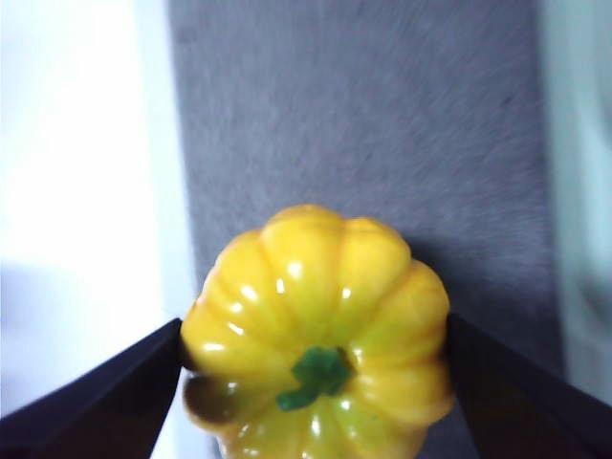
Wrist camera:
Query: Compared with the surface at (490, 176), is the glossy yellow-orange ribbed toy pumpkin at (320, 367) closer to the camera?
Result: Yes
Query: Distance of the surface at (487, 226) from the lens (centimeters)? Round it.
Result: The surface at (487, 226) sits about 18 cm away.
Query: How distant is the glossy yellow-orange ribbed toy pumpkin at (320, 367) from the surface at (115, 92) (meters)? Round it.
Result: 0.17 m
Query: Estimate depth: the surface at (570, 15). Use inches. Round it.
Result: Close to 5 in.
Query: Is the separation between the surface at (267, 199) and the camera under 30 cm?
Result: Yes
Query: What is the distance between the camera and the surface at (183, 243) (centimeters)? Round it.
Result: Around 20 cm.
